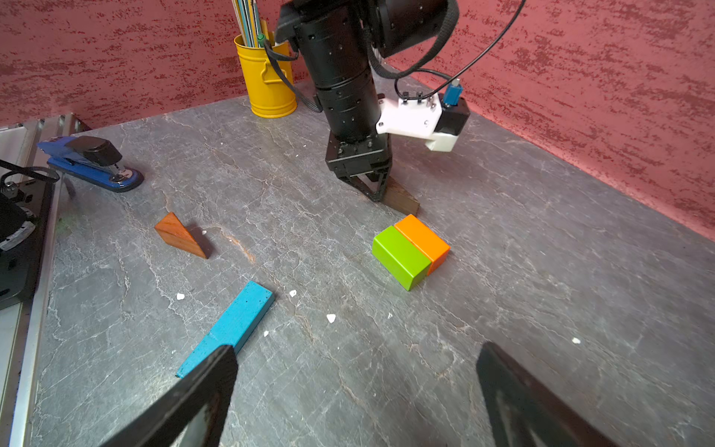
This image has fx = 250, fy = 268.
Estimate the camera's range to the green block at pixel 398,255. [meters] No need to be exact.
roughly 0.27 meters
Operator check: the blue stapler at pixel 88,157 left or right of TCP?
left
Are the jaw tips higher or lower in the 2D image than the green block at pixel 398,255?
lower
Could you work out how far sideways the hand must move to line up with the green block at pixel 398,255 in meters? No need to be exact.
right 0.05 meters
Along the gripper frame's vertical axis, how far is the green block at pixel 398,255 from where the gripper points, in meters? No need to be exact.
down 0.06 meters
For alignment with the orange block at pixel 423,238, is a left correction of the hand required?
no
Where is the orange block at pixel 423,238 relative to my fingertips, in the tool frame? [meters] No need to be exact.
right 0.08 meters, then down 0.06 meters, then forward 0.18 meters
